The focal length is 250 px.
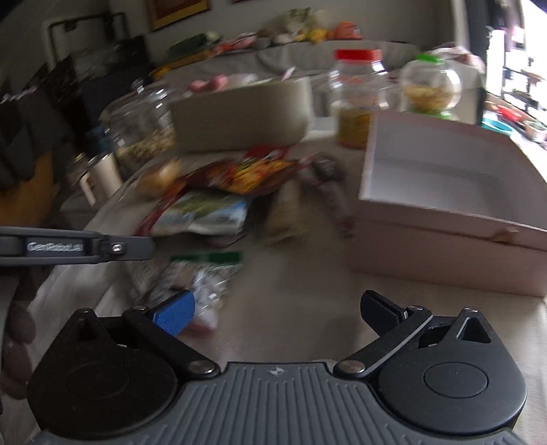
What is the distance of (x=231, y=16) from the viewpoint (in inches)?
63.57

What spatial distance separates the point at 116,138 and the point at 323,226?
736mm

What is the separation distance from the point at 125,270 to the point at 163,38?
9.016 feet

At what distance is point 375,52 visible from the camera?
0.862 ft

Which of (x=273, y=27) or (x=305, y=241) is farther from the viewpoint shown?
(x=273, y=27)

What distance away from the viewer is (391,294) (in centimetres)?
16.7

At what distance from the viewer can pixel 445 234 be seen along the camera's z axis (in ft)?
0.44

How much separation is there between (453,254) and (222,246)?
18.8 cm

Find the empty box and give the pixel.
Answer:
(444,191)

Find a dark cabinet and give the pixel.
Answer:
(85, 68)

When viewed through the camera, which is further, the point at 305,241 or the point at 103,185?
the point at 103,185

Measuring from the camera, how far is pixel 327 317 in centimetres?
16.5

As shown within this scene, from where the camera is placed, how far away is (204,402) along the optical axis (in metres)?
0.04

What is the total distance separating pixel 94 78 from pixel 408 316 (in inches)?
94.70

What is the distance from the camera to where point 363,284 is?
0.584 ft

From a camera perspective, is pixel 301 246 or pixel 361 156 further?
pixel 361 156

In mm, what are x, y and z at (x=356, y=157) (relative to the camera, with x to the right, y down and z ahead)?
(106, -100, 321)

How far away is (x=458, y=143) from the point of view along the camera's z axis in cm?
23.9

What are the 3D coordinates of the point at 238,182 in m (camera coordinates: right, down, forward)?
(-0.036, -0.047, 0.235)
